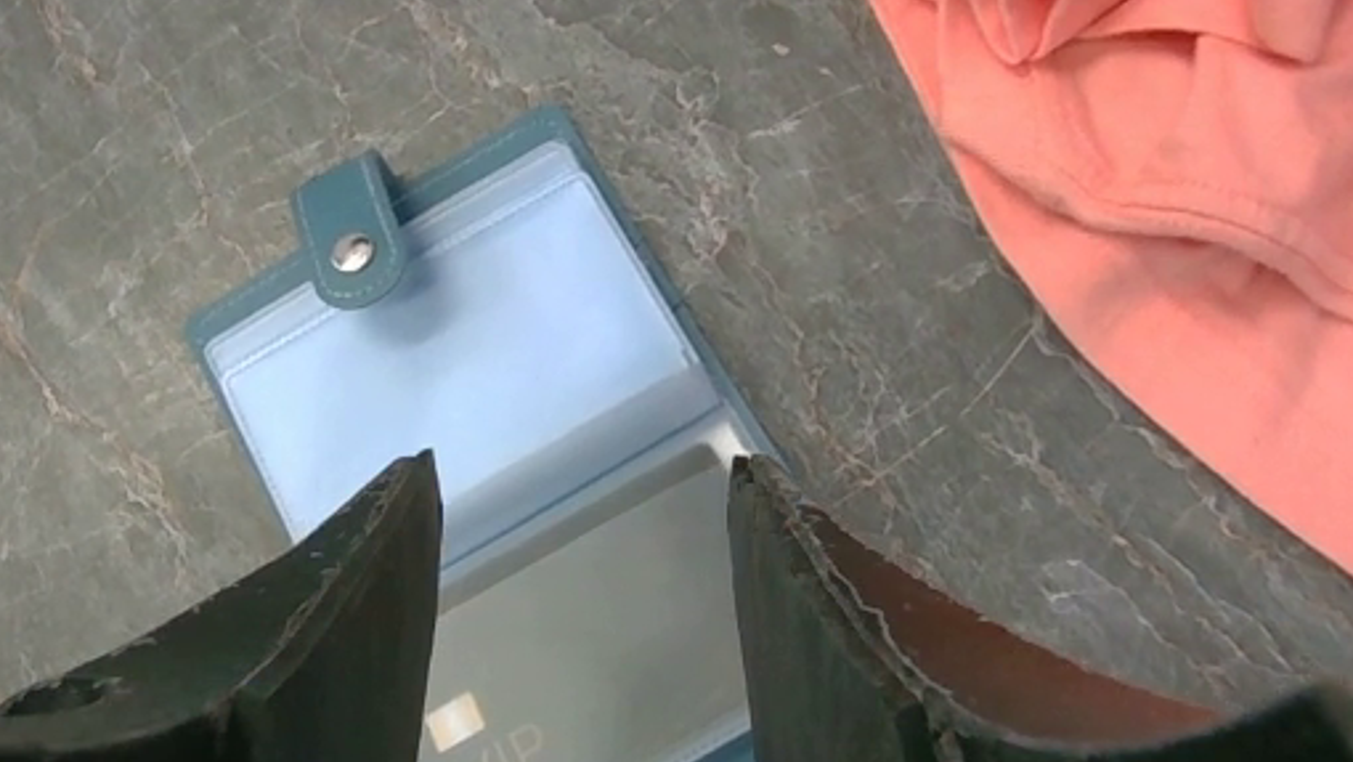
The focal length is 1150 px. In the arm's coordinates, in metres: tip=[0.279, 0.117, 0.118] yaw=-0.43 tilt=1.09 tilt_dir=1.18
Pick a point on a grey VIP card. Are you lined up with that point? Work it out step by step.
Grey VIP card: pixel (587, 649)
Going straight down, the gripper lands at: (614, 519)
Offset right in the picture: about -0.005 m
Offset up in the picture: about -0.027 m
Picture right, in the arm's axes = (cos(yaw), sin(yaw)) = (cos(-0.43), sin(-0.43)) = (0.909, -0.417)
Picture up, in the arm's axes = (-sin(yaw), cos(yaw)) = (0.417, 0.909)
Move = offset right * picture right + offset up * picture up = -0.005 * (0.909, -0.417) + (-0.027) * (0.417, 0.909) = (-0.016, -0.022) m
Target = tip + move = (0.279, 0.117) + (-0.016, -0.022) = (0.263, 0.095) m
Distance to move = sqrt((-0.016)^2 + (-0.022)^2) = 0.027 m
Lined up (within 0.02 m)? 0.027 >= 0.02, so no
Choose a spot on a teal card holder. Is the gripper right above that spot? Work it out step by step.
Teal card holder: pixel (470, 330)
Going straight down, the gripper lands at: (614, 519)
Offset right in the picture: about -0.031 m
Offset up in the picture: about 0.042 m
Picture right, in the arm's axes = (cos(yaw), sin(yaw)) = (cos(-0.43), sin(-0.43)) = (0.909, -0.417)
Picture up, in the arm's axes = (-sin(yaw), cos(yaw)) = (0.417, 0.909)
Move = offset right * picture right + offset up * picture up = -0.031 * (0.909, -0.417) + 0.042 * (0.417, 0.909) = (-0.011, 0.051) m
Target = tip + move = (0.279, 0.117) + (-0.011, 0.051) = (0.268, 0.168) m
Distance to move = sqrt((-0.011)^2 + 0.051^2) = 0.052 m
Lined up (within 0.02 m)? 0.052 >= 0.02, so no
